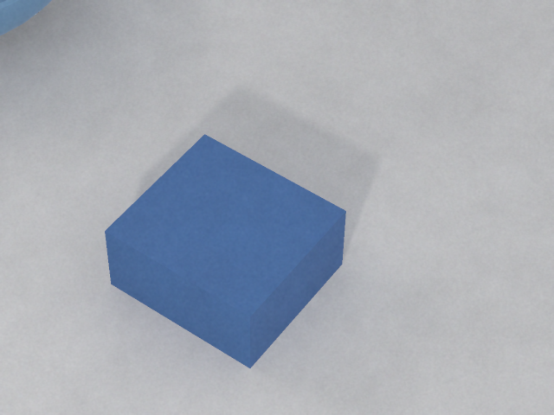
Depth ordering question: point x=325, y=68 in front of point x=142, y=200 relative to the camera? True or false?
false
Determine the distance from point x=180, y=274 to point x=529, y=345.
12.2cm
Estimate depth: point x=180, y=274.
49.3cm
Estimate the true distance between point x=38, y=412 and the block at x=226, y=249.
8.2cm
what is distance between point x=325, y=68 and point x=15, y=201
13.6cm
